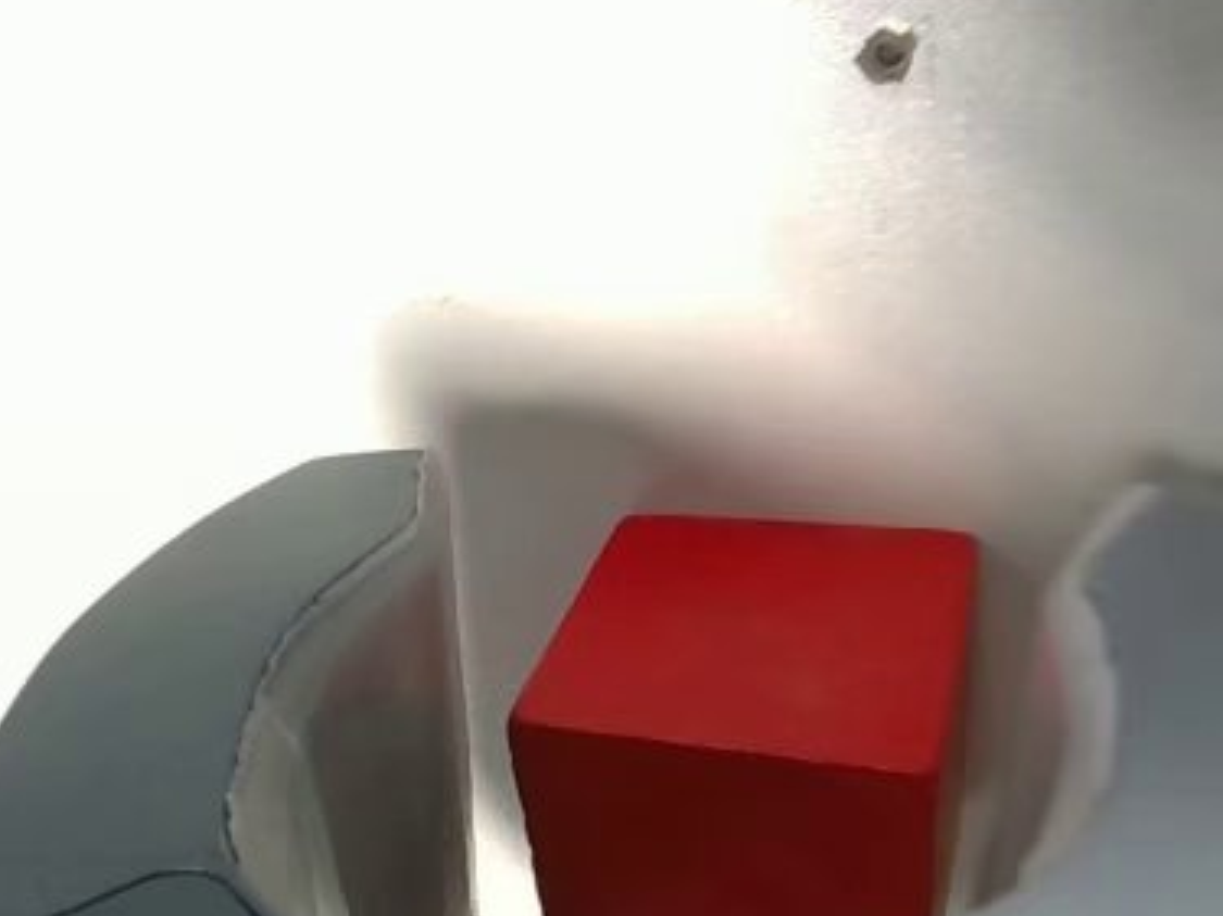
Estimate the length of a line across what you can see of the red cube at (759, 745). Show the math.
Actual span: about 3.9 cm
Opposite edges: (509, 730), (946, 757)
Apparent span = sqrt((946 - 509)^2 + (757 - 730)^2) = 438 px
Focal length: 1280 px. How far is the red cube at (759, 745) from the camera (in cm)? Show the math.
Distance = focal length * actual span / apparent span = 1280 * 3.9 / 438 = 11.4 cm
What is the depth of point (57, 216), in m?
0.165
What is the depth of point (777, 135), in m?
0.123
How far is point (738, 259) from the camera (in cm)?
13.1
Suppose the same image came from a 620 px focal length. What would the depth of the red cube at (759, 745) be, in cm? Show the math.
Distance = focal length * actual span / apparent span = 620 * 3.9 / 438 = 5.5 cm
